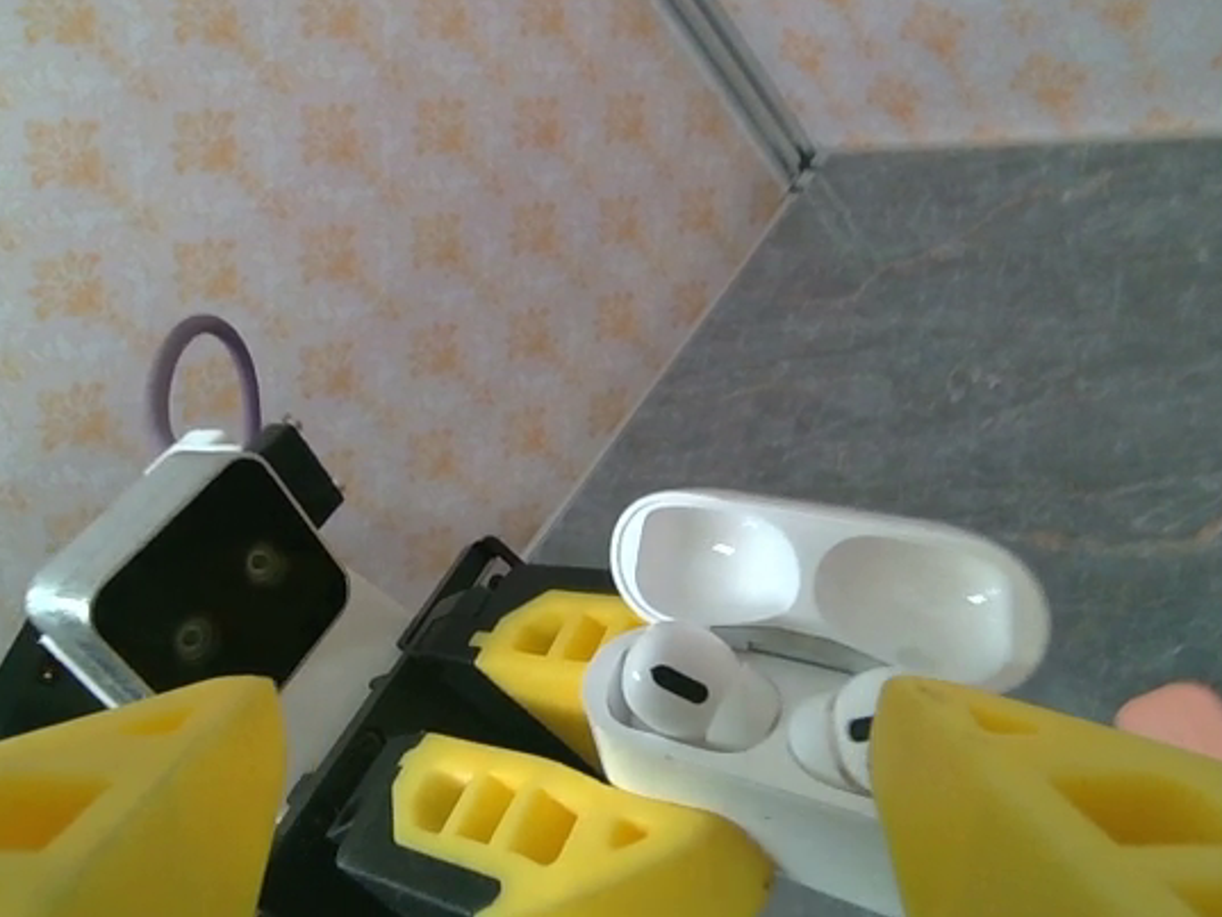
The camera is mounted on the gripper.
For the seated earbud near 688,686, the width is 1.4cm.
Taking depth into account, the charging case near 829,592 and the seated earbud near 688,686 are 2.4cm apart.
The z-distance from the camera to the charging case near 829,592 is 12.4cm.
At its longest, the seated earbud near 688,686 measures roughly 2.2cm.
